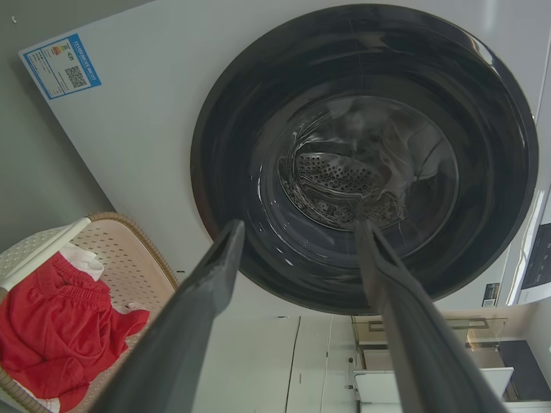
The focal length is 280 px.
Query: Compute the depth of pixel <298, 262> in camera coordinates.
Result: 516 mm
Query: Estimate how far from the lens pixel <195, 164> is.
Result: 425 mm
Query: Compare pixel <19, 246> with pixel <284, 303>: which one is closer to the camera?
Result: pixel <19, 246>
Query: Judging by depth only, is pixel <96, 199> nearer to the viewer than pixel <98, 38>? True or false?
Result: false
Query: How far from the camera would you say pixel <472, 146> is?
Result: 337 mm
Query: What is the distance between pixel <195, 164> and pixel <298, 262>, measured point to point?
Result: 248 mm
